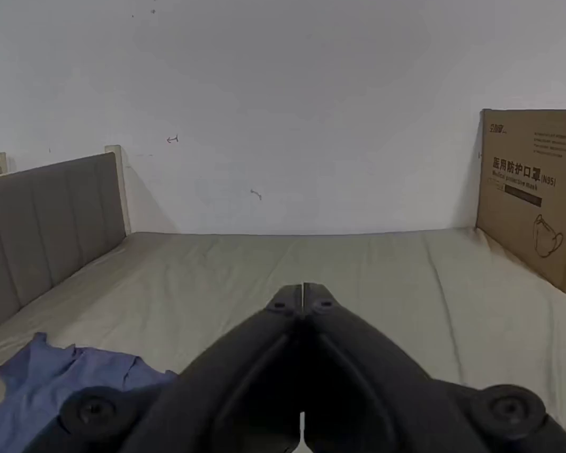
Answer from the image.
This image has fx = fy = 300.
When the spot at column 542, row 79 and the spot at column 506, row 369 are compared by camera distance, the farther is the spot at column 542, row 79.
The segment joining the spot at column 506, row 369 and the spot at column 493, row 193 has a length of 78 cm.
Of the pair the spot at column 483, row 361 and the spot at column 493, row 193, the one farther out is the spot at column 493, row 193.
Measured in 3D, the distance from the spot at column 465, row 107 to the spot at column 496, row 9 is 48 cm.
